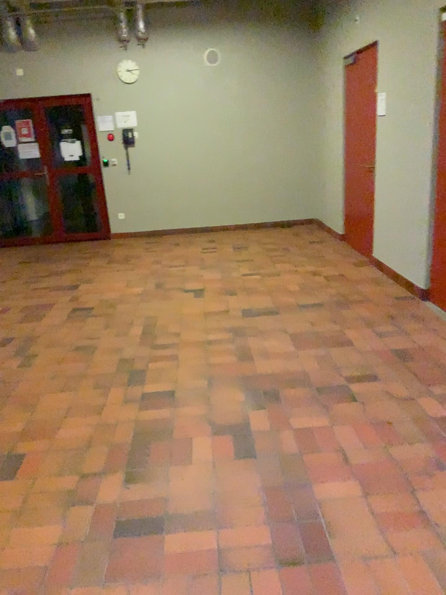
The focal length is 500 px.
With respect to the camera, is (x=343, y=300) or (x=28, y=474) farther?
(x=343, y=300)

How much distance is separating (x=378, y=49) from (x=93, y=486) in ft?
15.0

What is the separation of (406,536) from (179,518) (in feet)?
2.82

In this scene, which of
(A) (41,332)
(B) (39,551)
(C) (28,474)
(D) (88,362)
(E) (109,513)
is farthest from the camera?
(A) (41,332)

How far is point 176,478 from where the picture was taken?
86.6 inches

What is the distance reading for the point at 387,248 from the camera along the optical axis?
15.7 feet

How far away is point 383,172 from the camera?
15.8 feet

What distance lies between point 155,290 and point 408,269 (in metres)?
2.35

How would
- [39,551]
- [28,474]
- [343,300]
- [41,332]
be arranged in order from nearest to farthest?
[39,551], [28,474], [41,332], [343,300]

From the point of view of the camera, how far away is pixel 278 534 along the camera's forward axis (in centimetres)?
185

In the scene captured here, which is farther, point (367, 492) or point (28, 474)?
point (28, 474)

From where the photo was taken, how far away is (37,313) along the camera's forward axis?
443cm

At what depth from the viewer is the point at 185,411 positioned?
273cm

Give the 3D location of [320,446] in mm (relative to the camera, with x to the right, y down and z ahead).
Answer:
(466, 733, 2340)

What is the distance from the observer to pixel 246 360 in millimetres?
3279

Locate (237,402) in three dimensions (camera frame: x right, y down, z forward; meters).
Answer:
(0.08, 0.62, 2.79)

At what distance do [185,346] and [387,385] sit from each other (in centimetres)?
141

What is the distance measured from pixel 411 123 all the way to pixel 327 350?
2.12 meters

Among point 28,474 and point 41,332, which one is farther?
point 41,332

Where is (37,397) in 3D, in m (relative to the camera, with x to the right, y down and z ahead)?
(-1.11, 0.64, 2.98)

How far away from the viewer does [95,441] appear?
2504mm

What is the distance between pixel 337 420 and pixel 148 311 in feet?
7.21

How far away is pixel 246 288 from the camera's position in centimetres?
474
